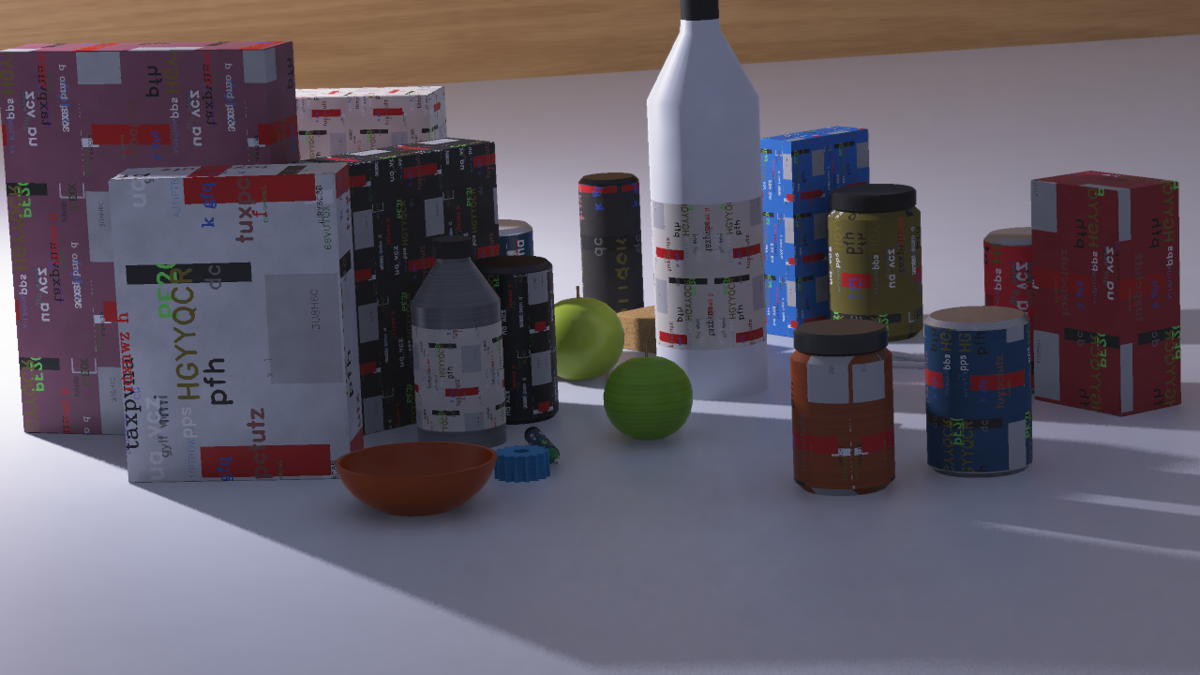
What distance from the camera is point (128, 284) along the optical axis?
2.498 meters

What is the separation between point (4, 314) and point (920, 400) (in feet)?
3.218

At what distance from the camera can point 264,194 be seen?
247.7 cm

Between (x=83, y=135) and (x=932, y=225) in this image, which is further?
(x=932, y=225)

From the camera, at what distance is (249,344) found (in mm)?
2498

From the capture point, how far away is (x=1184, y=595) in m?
2.102

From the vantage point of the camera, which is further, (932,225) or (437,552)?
(932,225)

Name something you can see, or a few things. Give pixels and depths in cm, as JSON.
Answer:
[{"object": "box", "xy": [236, 321], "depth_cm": 249.6}, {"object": "jar", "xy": [876, 257], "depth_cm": 292.1}]

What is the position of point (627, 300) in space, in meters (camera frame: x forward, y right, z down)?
(3.032, 0.024, -0.032)

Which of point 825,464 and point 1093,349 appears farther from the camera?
point 1093,349

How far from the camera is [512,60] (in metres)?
5.047

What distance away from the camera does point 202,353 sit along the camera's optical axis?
250.3cm

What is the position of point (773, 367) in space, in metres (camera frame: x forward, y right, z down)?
(2.851, 0.142, 0.025)

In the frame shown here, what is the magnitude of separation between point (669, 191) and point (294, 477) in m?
0.402

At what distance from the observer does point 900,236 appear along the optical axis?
2.923 metres

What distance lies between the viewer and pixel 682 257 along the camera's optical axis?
107.01 inches

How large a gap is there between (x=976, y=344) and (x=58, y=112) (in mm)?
738

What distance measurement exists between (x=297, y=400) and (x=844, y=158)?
675mm
